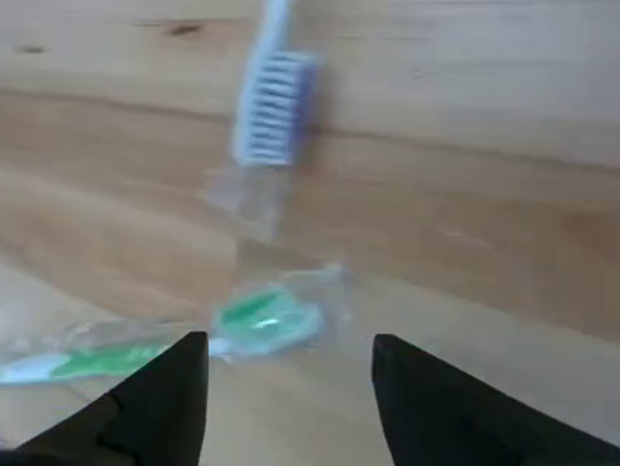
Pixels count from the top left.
Input: Looking at this frame, how far are the fingertips from the toothbrush near (282, 71) (inches)?
Output: 2.8
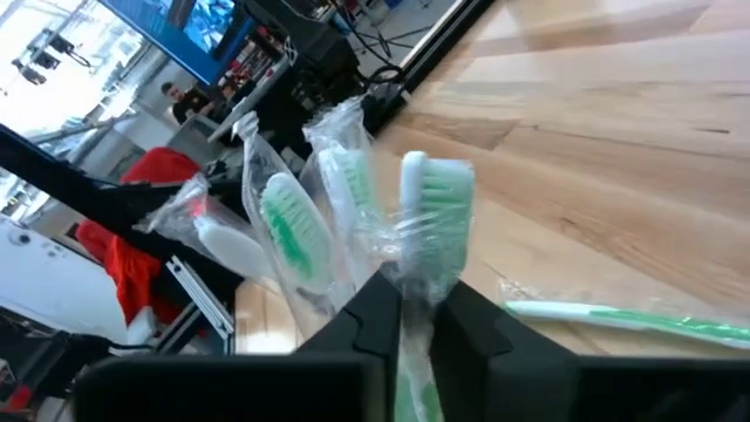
Input: Looking at this frame, how far are the fingertips from the toothbrush near (717, 333) (inches)?
Output: 5.6
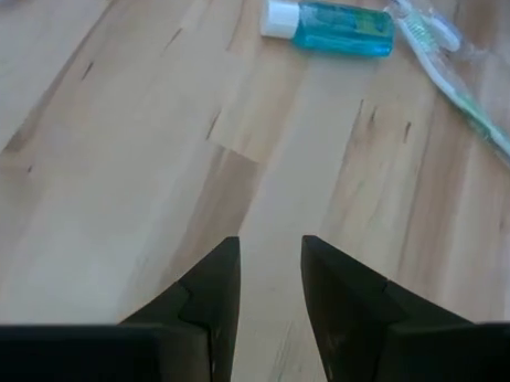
Input: Looking at this frame, how far are the fingertips from the white cap near (282, 10) (inches)?
Output: 7.0
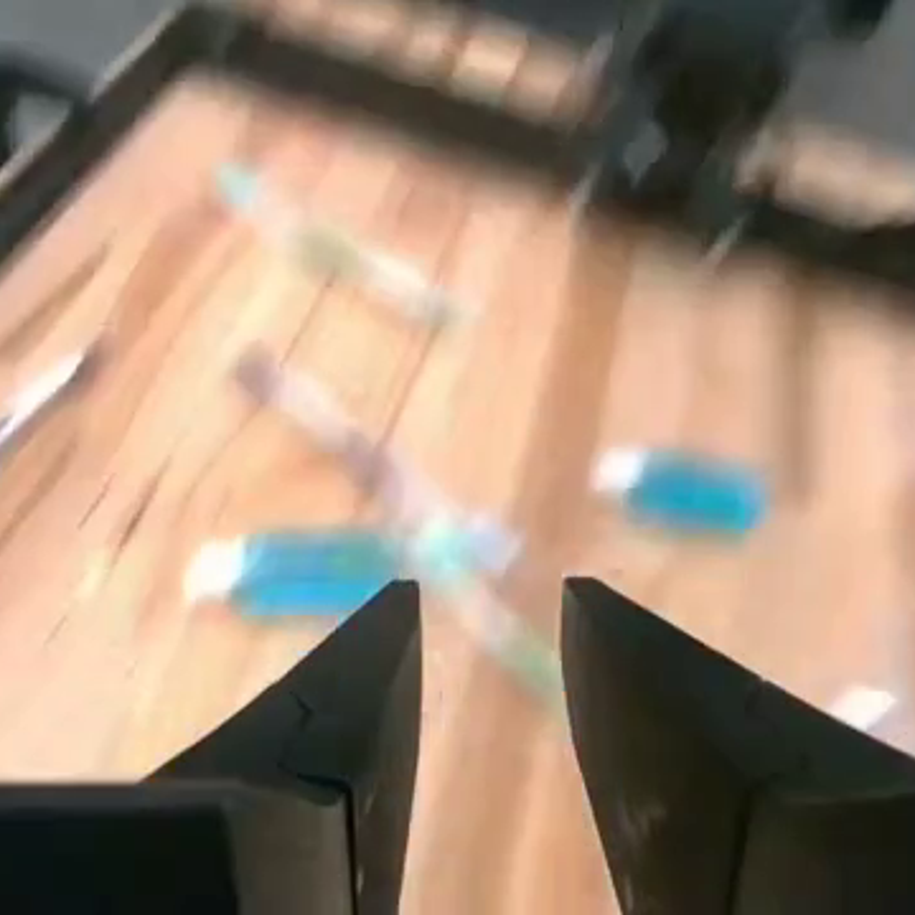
Input: Looking at this frame, how far are the fingertips from the white cap near (618, 466) (inches)?
Output: 14.5
